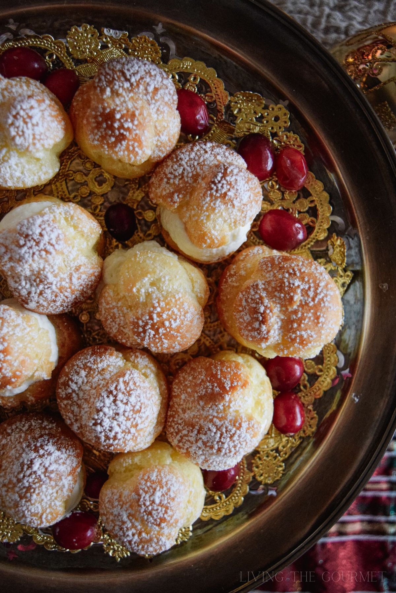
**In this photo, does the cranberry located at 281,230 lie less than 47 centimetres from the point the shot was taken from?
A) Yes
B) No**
A

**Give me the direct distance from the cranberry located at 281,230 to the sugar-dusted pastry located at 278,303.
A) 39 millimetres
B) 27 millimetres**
A

